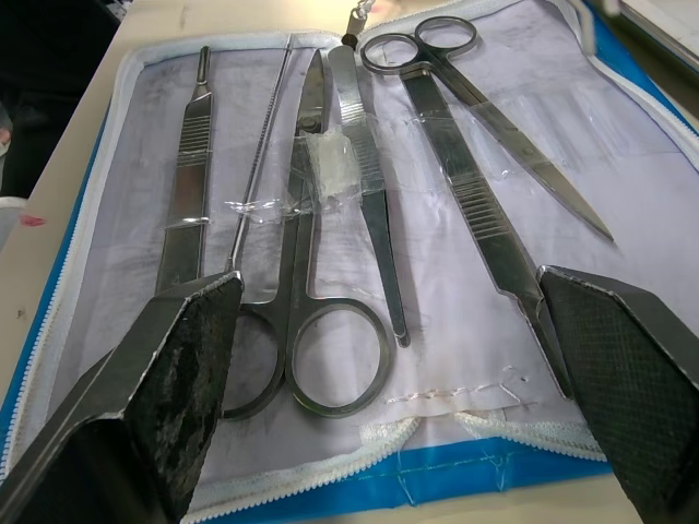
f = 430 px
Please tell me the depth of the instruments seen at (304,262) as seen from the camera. 11.0 centimeters
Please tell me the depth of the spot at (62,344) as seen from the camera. 9.8 centimeters
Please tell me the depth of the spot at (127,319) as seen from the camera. 10.4 centimeters
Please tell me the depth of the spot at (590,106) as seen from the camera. 12.9 centimeters
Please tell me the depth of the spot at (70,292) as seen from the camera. 10.5 centimeters
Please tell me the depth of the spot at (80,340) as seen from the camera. 10.1 centimeters
